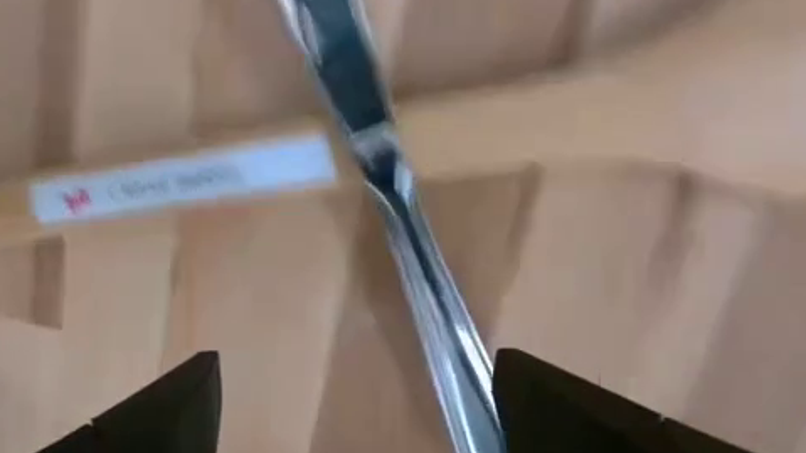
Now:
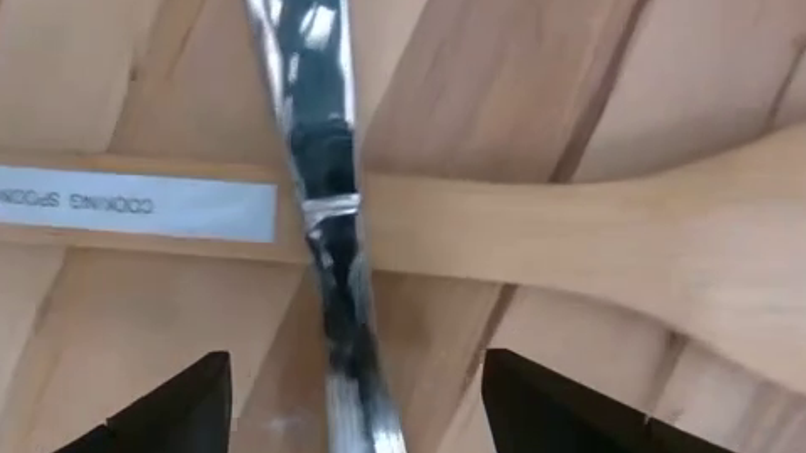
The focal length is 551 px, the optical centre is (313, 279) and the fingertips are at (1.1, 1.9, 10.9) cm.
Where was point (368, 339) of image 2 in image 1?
[427, 238]
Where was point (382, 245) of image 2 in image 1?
[423, 157]
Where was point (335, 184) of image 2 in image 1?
[370, 116]
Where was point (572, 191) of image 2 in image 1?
[573, 73]
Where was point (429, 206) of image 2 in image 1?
[456, 115]
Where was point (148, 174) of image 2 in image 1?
[228, 147]
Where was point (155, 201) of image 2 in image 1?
[238, 166]
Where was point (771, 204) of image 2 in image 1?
[753, 43]
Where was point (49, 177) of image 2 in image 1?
[155, 169]
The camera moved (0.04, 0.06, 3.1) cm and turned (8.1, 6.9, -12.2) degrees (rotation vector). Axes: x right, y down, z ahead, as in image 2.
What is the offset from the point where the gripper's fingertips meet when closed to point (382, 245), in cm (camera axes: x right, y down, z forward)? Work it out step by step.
Match in image 1: (423, 157)
Lens distortion: small
With the camera's turn undone = (423, 157) rotated by (-8.1, -6.9, 12.2) degrees = (369, 256)
Disparity in x = 369 − 382 = -13 px
Pixels from centre = 369 − 313 = 56 px
Depth = (focal length × move right − pixels from centre × move ahead) / disparity = (551 × 0.04 − 56 × 3.1) / (-13) = (22.04 − 173.6) / (-13) = -151.56 / (-13) = 11.7 cm
Right of the camera = (x − centre x) × depth / focal length = (382 − 313) × 11.7 / 551 = 1.5 cm
Down from the camera = (y − centre y) × depth / focal length = (245 − 279) × 11.7 / 551 = -0.7 cm
Offset = (right, down, depth) − fingertips = (1.5, -0.7, 11.7) − (1.1, 1.9, 10.9) = (0.4, -2.6, 0.8) cm
Would closing now pinch that exact spot? no
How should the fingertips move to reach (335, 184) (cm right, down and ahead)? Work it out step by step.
Match in image 1: (370, 116)
Lens distortion: small
With the camera's turn undone = (370, 116) rotated by (-8.1, -6.9, 12.2) degrees = (327, 206)
Disparity in y = 206 − 184 = 22 px
Pixels from centre = 206 − 279 = -73 px
Depth = (focal length × move down − pixels from centre × move ahead) / disparity = (551 × 0.06 − (-73) × 3.1) / 22 = (33.06 − (-226.3)) / 22 = 259.36 / 22 = 11.8 cm
Right of the camera = (x − centre x) × depth / focal length = (335 − 313) × 11.8 / 551 = 0.5 cm
Down from the camera = (y − centre y) × depth / focal length = (184 − 279) × 11.8 / 551 = -2.0 cm
Offset = (right, down, depth) − fingertips = (0.5, -2.0, 11.8) − (1.1, 1.9, 10.9) = (-0.6, -3.9, 0.9) cm
Would closing now pinch that exact spot? no
